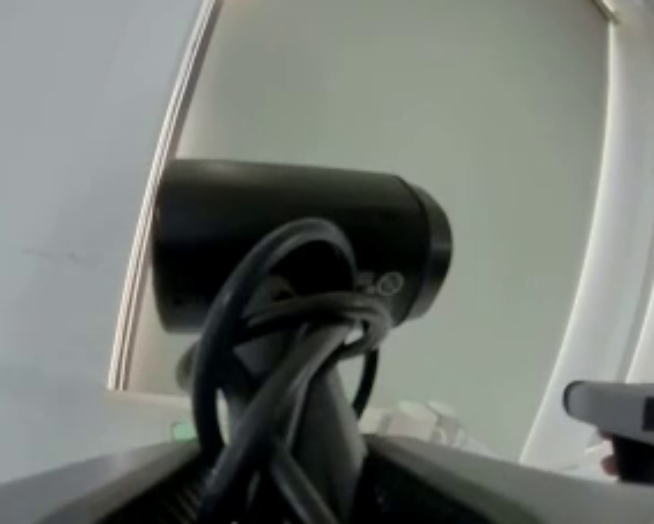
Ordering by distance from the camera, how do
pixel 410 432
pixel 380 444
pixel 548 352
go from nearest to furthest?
1. pixel 380 444
2. pixel 410 432
3. pixel 548 352

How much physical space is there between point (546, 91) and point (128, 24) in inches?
47.74

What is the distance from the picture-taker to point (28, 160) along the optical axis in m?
0.37

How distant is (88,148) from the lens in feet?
1.33

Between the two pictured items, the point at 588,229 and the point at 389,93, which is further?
the point at 588,229

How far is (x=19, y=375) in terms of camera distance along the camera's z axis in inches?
14.89

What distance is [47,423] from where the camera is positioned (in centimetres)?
36.2

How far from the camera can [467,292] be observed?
939mm

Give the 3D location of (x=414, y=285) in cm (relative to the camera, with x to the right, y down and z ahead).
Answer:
(3.6, 0.9, 14.1)

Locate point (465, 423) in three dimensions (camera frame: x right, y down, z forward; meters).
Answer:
(0.447, 0.502, 1.022)

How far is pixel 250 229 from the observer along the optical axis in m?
0.12

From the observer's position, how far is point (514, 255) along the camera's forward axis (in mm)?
1013

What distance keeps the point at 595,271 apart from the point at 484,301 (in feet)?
2.25

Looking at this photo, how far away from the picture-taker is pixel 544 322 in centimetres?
114.7

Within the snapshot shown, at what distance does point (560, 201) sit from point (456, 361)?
665 millimetres

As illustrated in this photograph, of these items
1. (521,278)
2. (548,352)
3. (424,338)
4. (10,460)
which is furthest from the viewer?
(548,352)

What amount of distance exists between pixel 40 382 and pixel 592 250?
1.73 m

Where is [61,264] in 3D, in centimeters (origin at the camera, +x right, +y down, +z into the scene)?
(-36.8, 0.1, 40.2)

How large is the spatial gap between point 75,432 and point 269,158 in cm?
57.9

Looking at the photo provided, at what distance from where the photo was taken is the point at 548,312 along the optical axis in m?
1.15

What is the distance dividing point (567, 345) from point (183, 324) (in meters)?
1.58
